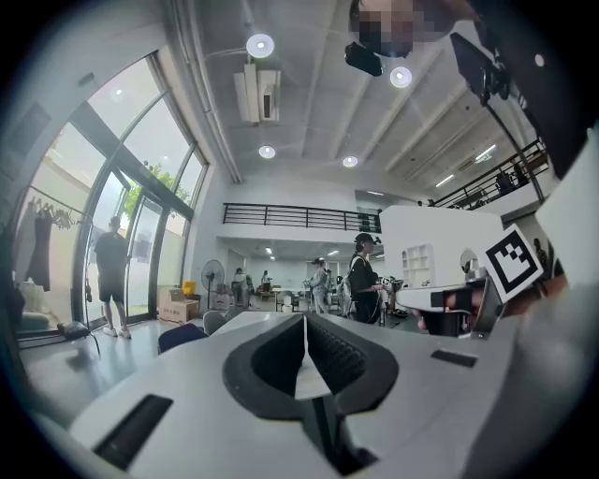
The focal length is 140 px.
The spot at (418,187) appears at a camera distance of 6.05 m.
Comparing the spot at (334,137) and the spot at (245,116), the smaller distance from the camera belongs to the spot at (245,116).
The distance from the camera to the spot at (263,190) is 5.07 m.
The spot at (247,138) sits 4.22 m from the camera.
